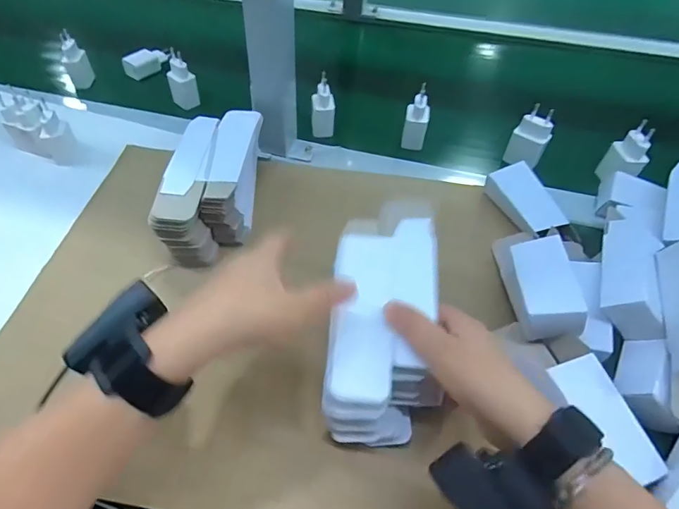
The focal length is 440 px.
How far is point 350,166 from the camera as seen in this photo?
1.842 ft

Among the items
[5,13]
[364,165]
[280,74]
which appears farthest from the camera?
[5,13]

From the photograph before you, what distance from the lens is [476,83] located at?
45.73 inches

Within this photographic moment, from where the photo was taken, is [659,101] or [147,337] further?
[659,101]

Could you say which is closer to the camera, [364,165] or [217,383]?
[217,383]

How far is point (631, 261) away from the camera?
0.398 m

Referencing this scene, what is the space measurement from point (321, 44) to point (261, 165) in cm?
47.5

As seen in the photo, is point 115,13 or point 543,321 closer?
point 543,321

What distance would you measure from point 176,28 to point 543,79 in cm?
136.1

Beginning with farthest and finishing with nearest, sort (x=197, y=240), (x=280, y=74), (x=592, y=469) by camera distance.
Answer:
(x=280, y=74) > (x=197, y=240) > (x=592, y=469)

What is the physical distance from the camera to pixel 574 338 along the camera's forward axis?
0.379 metres

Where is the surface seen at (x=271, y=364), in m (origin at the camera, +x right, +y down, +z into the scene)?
(-0.061, 0.096, 0.380)

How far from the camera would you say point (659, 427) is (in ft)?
1.172

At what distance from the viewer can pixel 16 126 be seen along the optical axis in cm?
50.9

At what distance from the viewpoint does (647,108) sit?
104.1 cm

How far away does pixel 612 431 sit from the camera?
1.091ft

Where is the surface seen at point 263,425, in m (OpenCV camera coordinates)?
(-0.062, 0.136, 0.345)

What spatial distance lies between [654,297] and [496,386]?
19.6cm

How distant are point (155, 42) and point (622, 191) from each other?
1.702 metres

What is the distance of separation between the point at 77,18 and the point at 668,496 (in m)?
1.792

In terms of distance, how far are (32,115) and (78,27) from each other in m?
1.189

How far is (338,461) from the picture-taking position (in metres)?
0.334

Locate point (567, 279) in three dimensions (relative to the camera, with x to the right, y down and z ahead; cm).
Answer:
(19.0, 2.1, 38.9)
